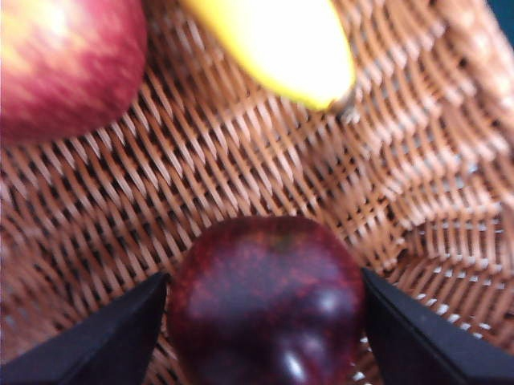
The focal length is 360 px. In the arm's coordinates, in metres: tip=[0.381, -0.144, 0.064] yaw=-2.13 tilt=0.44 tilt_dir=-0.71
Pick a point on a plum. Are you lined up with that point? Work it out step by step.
Plum: at (265, 305)
Where the gripper would land: (265, 280)
Offset right in the image ≈ -0.002 m
Offset up in the image ≈ -0.001 m
Image right, in the arm's axes = (cos(yaw), sin(yaw)) = (cos(-2.13), sin(-2.13)) = (-0.531, -0.848)
Image up, in the arm's axes = (-sin(yaw), cos(yaw)) = (0.848, -0.531)
Move = offset right × image right + offset up × image up = -0.002 × (-0.531, -0.848) + (-0.001) × (0.848, -0.531) = (0.000, 0.002) m
New position = tip + move = (0.381, -0.144) + (0.000, 0.002) = (0.381, -0.142) m
Length of the move = √(0.000² + 0.002²) = 0.002 m
Lined up (within 0.02 m)? 0.002 < 0.02, so yes
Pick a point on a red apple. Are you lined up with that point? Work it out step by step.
Red apple: at (65, 65)
Where the gripper would land: (265, 280)
Offset right in the image ≈ -0.050 m
Offset up in the image ≈ 0.057 m
Image right, in the arm's axes = (cos(yaw), sin(yaw)) = (cos(-2.13), sin(-2.13)) = (-0.531, -0.848)
Image up, in the arm's axes = (-sin(yaw), cos(yaw)) = (0.848, -0.531)
Move = offset right × image right + offset up × image up = -0.050 × (-0.531, -0.848) + 0.057 × (0.848, -0.531) = (0.075, 0.012) m
New position = tip + move = (0.381, -0.144) + (0.075, 0.012) = (0.456, -0.132) m
Length of the move = √(0.075² + 0.012²) = 0.076 m
Lined up (within 0.02 m)? 0.076 ≥ 0.02, so no
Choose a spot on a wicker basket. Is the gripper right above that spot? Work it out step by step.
Wicker basket: at (242, 168)
Where the gripper would land: (265, 280)
Offset right in the image ≈ -0.007 m
Offset up in the image ≈ 0.042 m
Image right, in the arm's axes = (cos(yaw), sin(yaw)) = (cos(-2.13), sin(-2.13)) = (-0.531, -0.848)
Image up, in the arm's axes = (-sin(yaw), cos(yaw)) = (0.848, -0.531)
Move = offset right × image right + offset up × image up = -0.007 × (-0.531, -0.848) + 0.042 × (0.848, -0.531) = (0.039, -0.016) m
New position = tip + move = (0.381, -0.144) + (0.039, -0.016) = (0.420, -0.160) m
Length of the move = √(0.039² + (-0.016)²) = 0.042 m
Lined up (within 0.02 m)? 0.042 ≥ 0.02, so no
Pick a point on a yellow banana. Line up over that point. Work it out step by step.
Yellow banana: at (281, 44)
Where the gripper would land: (265, 280)
Offset right in the image ≈ 0.005 m
Offset up in the image ≈ 0.075 m
Image right, in the arm's axes = (cos(yaw), sin(yaw)) = (cos(-2.13), sin(-2.13)) = (-0.531, -0.848)
Image up, in the arm's axes = (-sin(yaw), cos(yaw)) = (0.848, -0.531)
Move = offset right × image right + offset up × image up = 0.005 × (-0.531, -0.848) + 0.075 × (0.848, -0.531) = (0.061, -0.044) m
New position = tip + move = (0.381, -0.144) + (0.061, -0.044) = (0.442, -0.188) m
Length of the move = √(0.061² + (-0.044)²) = 0.075 m
Already lined up (within 0.02 m)? 0.075 ≥ 0.02, so no
